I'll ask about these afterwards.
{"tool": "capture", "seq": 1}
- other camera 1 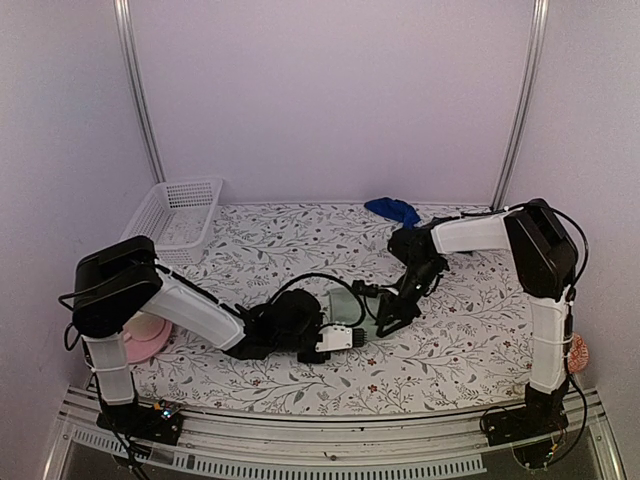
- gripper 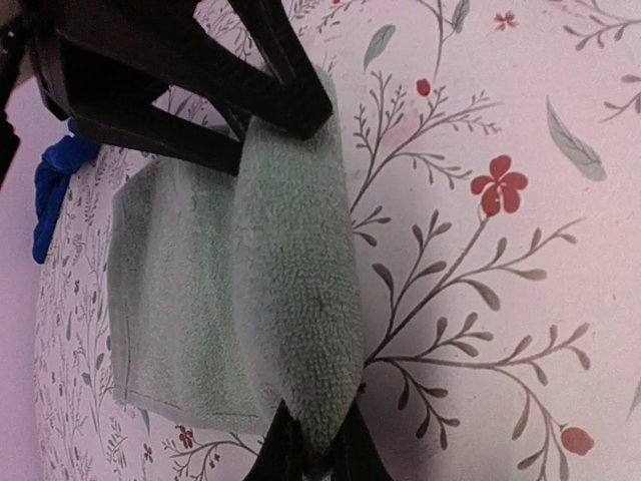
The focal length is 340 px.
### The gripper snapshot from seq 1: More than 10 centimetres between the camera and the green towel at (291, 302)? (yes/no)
No

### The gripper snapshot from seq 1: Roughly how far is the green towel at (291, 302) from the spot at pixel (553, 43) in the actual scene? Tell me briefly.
Around 12.2 centimetres.

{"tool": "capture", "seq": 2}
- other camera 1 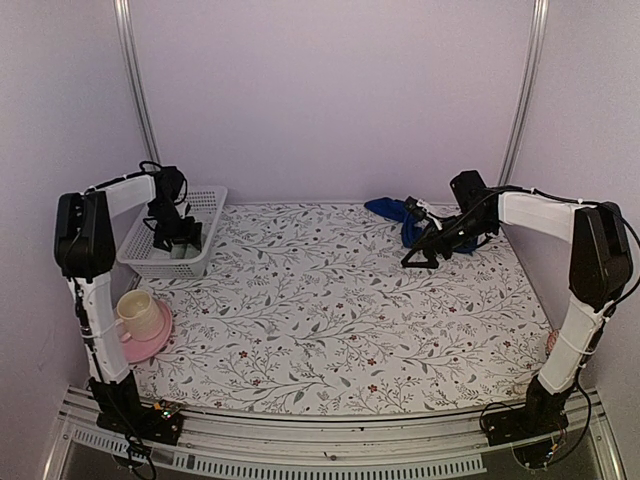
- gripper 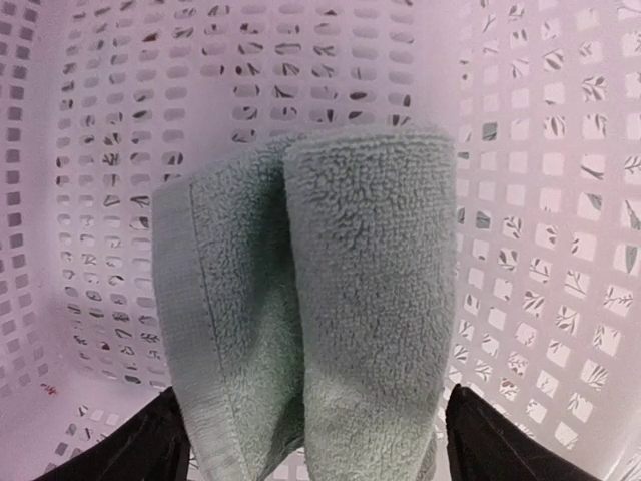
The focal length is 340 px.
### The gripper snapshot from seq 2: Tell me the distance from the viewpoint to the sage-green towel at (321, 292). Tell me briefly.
7.9 centimetres from the camera.

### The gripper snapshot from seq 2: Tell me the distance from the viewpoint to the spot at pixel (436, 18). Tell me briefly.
Roughly 12.9 centimetres from the viewpoint.

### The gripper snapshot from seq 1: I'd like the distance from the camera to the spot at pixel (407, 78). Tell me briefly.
The depth is 11.9 centimetres.

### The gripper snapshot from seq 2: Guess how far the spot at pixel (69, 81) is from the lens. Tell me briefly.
Maybe 12.7 centimetres.

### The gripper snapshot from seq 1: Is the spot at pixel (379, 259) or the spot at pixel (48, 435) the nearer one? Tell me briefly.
It's the spot at pixel (379, 259).

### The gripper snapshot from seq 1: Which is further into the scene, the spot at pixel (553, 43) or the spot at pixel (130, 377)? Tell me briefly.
I'd go with the spot at pixel (130, 377).

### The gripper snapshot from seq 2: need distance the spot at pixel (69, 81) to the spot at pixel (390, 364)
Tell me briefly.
About 18.4 centimetres, straight-line.

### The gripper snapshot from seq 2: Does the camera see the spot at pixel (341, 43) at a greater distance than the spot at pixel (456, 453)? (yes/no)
Yes

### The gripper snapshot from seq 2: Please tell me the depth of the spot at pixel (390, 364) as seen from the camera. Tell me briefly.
The spot at pixel (390, 364) sits about 7.9 centimetres away.

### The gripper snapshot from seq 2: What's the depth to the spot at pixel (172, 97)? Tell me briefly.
The camera is 13.5 centimetres from the spot at pixel (172, 97).

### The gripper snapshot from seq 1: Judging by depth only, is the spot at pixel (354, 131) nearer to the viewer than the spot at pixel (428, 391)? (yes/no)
No

